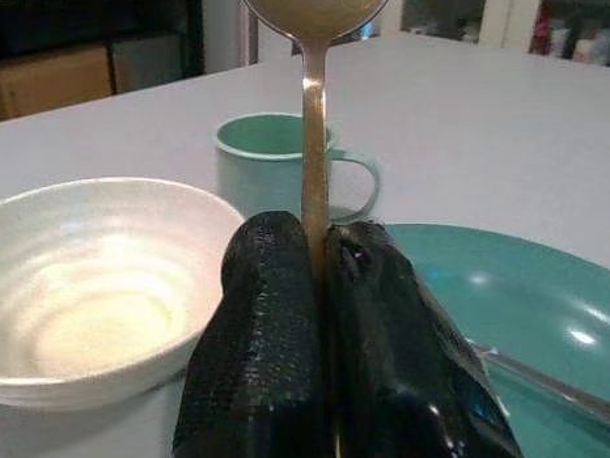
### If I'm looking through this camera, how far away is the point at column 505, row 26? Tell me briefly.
Roughly 114.1 cm.

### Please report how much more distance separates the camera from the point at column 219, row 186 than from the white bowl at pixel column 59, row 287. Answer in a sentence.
My estimate is 6.7 cm.

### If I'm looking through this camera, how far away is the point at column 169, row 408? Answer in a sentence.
It's roughly 23.2 cm from the lens.

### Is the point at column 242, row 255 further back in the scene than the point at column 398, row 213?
No

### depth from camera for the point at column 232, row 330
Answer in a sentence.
It's 6.6 cm away.

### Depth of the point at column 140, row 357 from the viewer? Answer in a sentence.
I'd estimate 17.7 cm.

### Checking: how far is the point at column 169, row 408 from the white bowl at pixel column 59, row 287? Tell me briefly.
Estimated: 8.8 cm.

